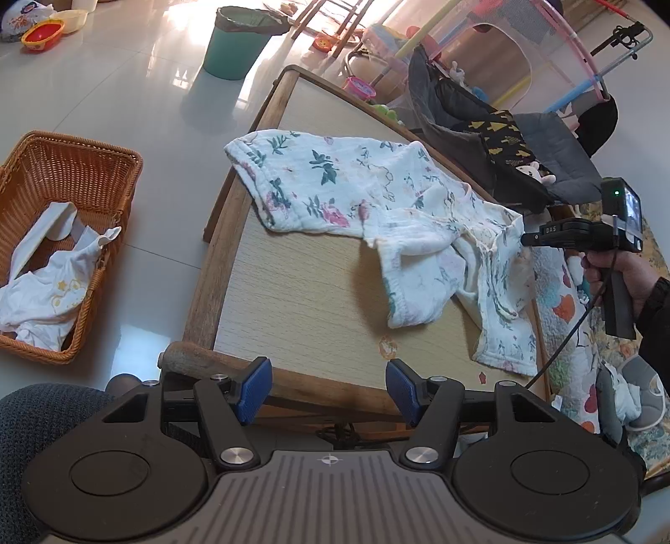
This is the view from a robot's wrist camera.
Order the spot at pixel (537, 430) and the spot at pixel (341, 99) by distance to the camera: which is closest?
The nearer one is the spot at pixel (537, 430).

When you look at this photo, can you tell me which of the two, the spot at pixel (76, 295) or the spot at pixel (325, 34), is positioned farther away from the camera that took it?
The spot at pixel (325, 34).

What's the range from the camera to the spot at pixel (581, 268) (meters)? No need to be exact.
1.00 m from the camera.

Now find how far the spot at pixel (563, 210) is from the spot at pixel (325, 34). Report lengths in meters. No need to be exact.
Just about 1.65 m.

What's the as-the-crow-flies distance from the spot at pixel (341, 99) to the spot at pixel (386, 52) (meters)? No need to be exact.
That's roughly 1.33 m.

